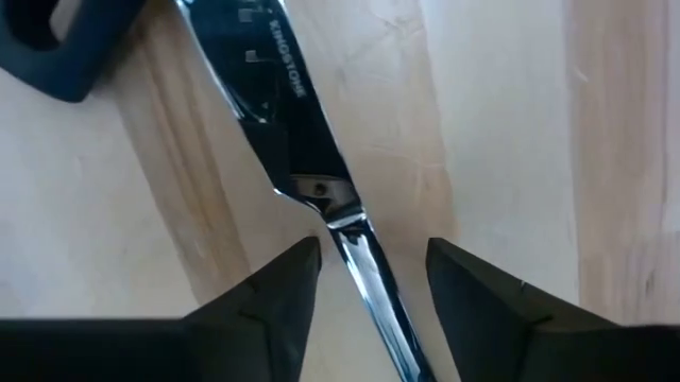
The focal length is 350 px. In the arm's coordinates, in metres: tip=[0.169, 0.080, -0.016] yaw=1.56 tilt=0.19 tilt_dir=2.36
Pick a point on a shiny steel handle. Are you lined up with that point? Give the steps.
Shiny steel handle: at (353, 233)
Where the gripper would land: (373, 251)
Offset right in the picture ~ -0.007 m
Offset up in the picture ~ 0.007 m
Picture right, in the arm's axes = (cos(yaw), sin(yaw)) = (cos(1.56), sin(1.56)) = (0.011, 1.000)
Picture up, in the arm's axes = (-sin(yaw), cos(yaw)) = (-1.000, 0.011)
Move = offset right * picture right + offset up * picture up = -0.007 * (0.011, 1.000) + 0.007 * (-1.000, 0.011) = (-0.007, -0.007) m
Target = tip + move = (0.169, 0.080) + (-0.007, -0.007) = (0.162, 0.073) m
Distance to move = sqrt((-0.007)**2 + (-0.007)**2) = 0.010 m
Lined up (within 0.02 m)? 0.010 < 0.02, so yes
